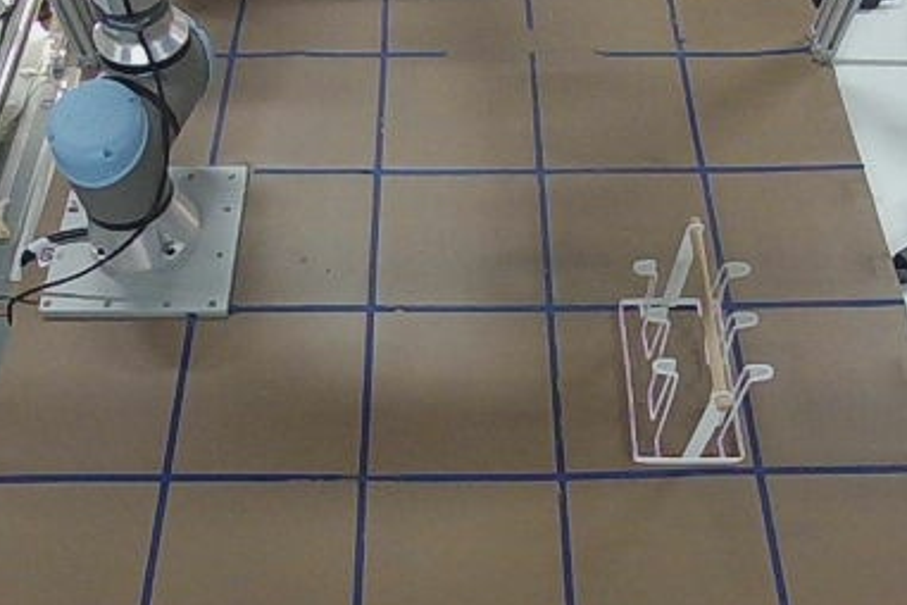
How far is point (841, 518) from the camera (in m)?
1.032
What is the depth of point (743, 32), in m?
1.446
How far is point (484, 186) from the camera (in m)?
1.288
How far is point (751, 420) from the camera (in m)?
1.093
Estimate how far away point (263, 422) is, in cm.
110.2
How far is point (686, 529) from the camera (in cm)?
102.8
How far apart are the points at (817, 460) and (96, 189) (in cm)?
93.0
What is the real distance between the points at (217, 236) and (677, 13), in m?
0.847
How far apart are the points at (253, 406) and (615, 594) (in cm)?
49.9
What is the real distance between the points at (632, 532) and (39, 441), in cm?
73.2
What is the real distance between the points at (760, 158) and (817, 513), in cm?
55.1
